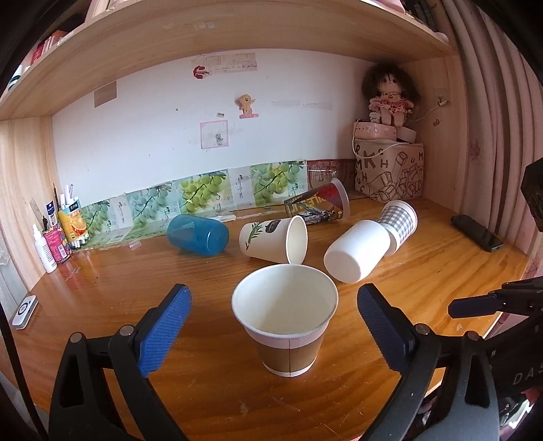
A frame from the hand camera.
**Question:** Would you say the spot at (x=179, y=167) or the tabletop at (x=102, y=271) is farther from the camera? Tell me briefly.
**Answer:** The spot at (x=179, y=167) is further away.

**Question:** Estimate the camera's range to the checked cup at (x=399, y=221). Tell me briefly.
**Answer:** Close to 10.8 in.

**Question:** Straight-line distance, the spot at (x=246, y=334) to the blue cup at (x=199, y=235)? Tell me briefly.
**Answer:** Estimated: 7.2 in.

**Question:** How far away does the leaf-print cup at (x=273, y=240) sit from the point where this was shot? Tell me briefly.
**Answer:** It's 10.6 in away.

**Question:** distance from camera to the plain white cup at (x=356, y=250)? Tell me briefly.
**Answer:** Around 9.0 in.

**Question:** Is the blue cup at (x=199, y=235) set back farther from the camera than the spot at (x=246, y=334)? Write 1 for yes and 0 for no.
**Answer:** 1

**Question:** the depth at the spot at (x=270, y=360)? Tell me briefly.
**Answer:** About 5.3 in from the camera.

